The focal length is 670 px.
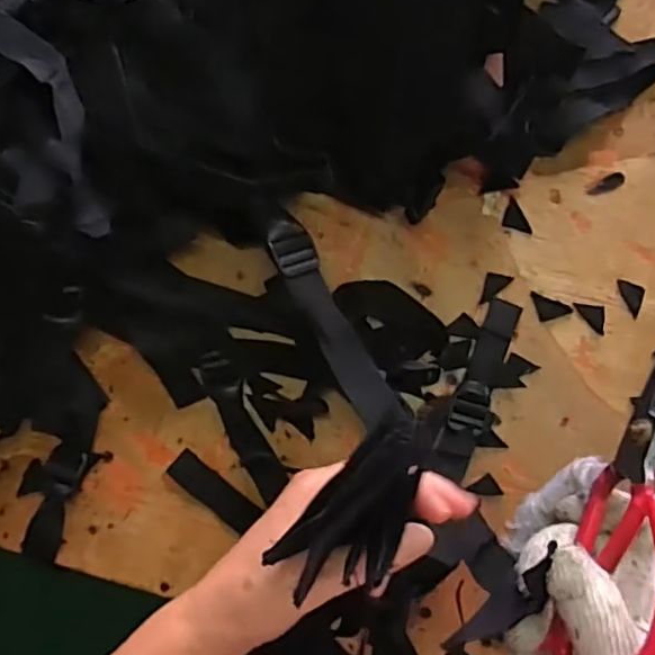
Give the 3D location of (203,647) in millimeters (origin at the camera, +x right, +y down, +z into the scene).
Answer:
(-59, 157, 316)

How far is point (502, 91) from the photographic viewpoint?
0.511m

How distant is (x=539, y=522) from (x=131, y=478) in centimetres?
32.5

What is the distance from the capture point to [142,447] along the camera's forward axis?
53.4cm

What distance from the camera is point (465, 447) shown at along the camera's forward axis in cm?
49.8

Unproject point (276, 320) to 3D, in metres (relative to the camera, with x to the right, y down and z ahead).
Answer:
(-0.038, -0.002, 0.532)

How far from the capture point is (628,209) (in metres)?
0.525

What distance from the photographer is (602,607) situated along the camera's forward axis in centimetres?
27.9

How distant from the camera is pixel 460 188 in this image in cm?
53.6

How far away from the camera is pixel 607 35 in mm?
539

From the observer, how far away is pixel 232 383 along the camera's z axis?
529 mm

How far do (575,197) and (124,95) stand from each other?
1.118ft

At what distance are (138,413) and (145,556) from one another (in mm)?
112

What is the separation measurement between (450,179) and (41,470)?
0.392m

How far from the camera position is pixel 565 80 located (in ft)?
1.680

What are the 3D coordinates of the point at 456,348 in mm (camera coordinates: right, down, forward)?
(101, 19, 512)

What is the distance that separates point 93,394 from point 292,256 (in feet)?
0.650

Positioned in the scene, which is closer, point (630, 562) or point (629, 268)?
point (630, 562)

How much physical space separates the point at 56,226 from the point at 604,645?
0.418 meters
